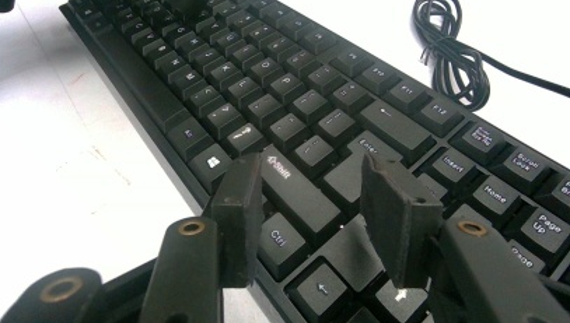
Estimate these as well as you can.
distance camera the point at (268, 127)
0.150 m

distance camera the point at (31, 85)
0.213 m

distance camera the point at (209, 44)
0.199 m

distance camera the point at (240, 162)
0.093 m

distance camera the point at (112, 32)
0.212 m

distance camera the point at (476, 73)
0.157 m

